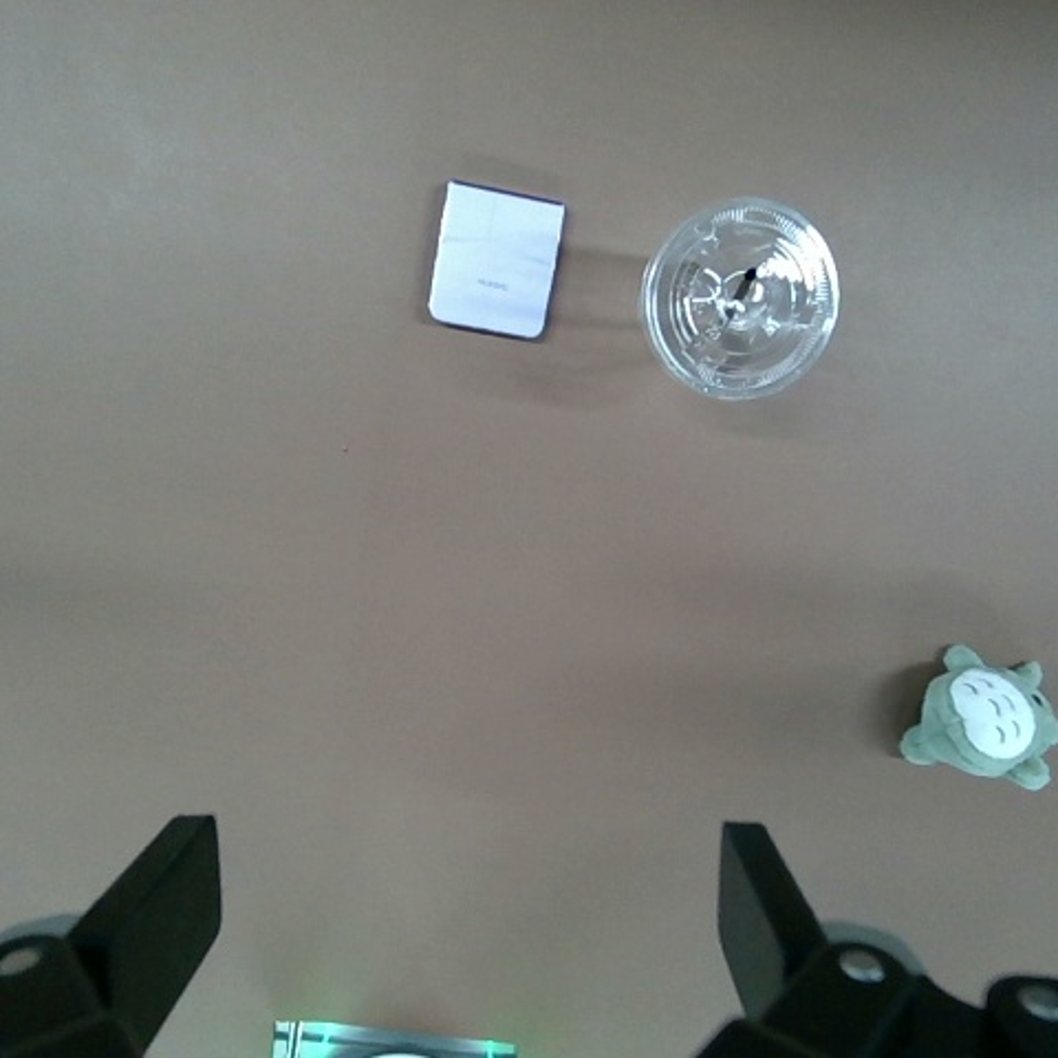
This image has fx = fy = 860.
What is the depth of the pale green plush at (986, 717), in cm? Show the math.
Actual size: about 7.3 cm
Edge pixels: (974, 772), (998, 669)
Apparent size = sqrt((998 - 974)^2 + (772 - 669)^2) = 106 px
Distance = focal length * actual size / apparent size = 860 * 7.3 / 106 = 59.2 cm
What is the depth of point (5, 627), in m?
0.590
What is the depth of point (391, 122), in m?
0.531
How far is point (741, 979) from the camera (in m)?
0.133
